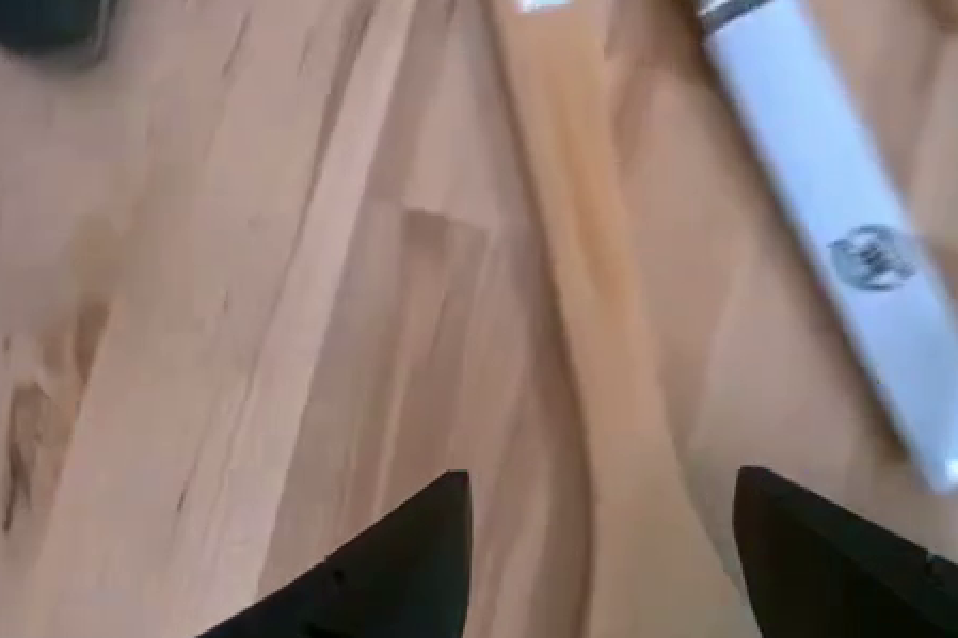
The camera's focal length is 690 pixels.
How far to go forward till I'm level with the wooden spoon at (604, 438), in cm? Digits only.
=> 5.3
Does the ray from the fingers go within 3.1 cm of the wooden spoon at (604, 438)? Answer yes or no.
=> yes
